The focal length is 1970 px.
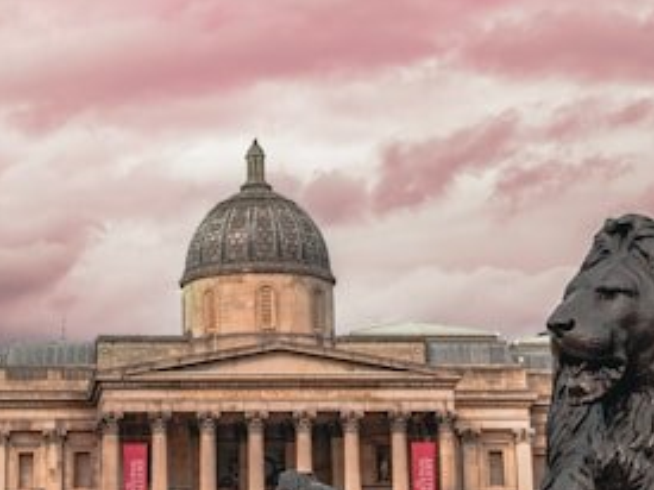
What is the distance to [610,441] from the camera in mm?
8738

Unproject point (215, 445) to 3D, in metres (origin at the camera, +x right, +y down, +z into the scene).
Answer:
(-4.39, 7.87, 77.77)

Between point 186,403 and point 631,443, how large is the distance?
67.8 meters

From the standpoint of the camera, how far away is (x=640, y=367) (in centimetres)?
870

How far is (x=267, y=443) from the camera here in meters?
78.8

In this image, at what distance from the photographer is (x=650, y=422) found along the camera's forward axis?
8.64 meters

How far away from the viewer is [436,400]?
252 feet

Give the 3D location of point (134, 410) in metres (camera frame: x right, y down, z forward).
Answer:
(-7.36, 6.31, 75.52)

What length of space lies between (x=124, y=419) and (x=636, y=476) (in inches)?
2705

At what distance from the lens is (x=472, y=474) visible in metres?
79.1

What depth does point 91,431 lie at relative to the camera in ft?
256

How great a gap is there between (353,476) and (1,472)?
44.9 ft

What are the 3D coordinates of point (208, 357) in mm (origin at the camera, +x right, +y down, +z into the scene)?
(-4567, 4330, 75909)

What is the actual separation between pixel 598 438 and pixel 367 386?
223 feet

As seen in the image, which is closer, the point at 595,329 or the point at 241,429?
the point at 595,329

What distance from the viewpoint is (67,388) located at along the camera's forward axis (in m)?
78.1

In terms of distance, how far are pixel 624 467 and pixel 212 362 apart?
6779cm

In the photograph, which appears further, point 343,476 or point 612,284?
point 343,476

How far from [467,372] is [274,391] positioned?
816 cm

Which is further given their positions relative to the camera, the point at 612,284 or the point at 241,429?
the point at 241,429

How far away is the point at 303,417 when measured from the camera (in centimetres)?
7608
